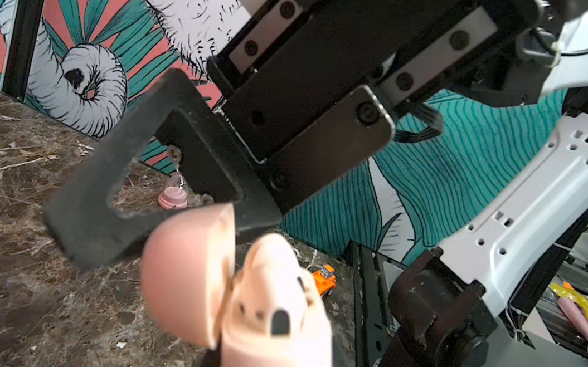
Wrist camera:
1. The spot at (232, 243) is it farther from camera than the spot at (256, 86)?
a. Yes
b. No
b
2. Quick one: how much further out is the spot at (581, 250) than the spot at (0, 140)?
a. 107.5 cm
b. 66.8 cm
b
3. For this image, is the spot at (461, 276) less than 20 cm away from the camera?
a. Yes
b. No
b
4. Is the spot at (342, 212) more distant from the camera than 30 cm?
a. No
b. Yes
b
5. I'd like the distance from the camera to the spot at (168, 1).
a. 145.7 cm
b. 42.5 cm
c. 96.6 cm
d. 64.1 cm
d
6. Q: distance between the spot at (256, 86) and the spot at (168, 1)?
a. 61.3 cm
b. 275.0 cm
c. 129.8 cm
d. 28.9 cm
a
